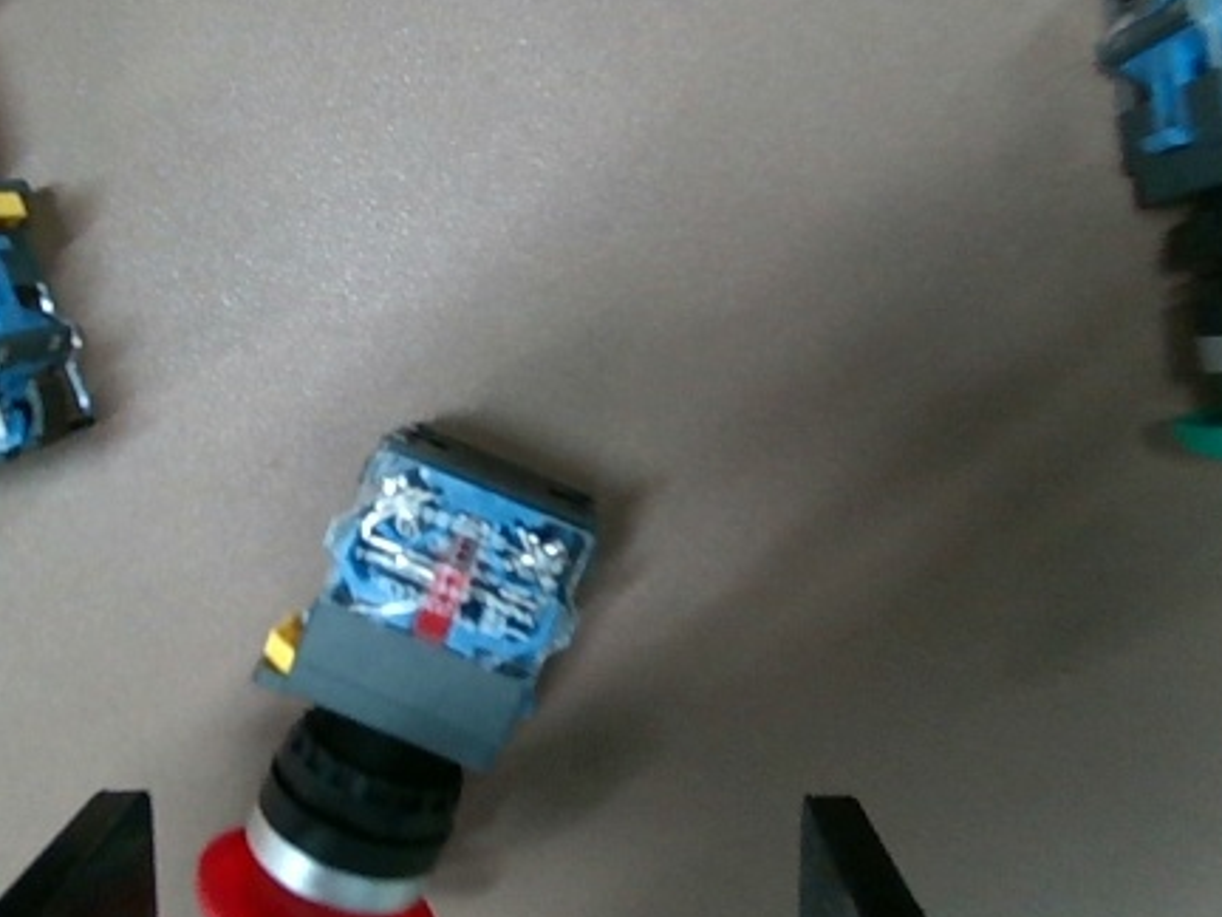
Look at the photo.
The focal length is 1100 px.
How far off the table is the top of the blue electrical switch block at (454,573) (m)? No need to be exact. About 0.03 m
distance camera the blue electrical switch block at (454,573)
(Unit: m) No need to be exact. About 0.15 m
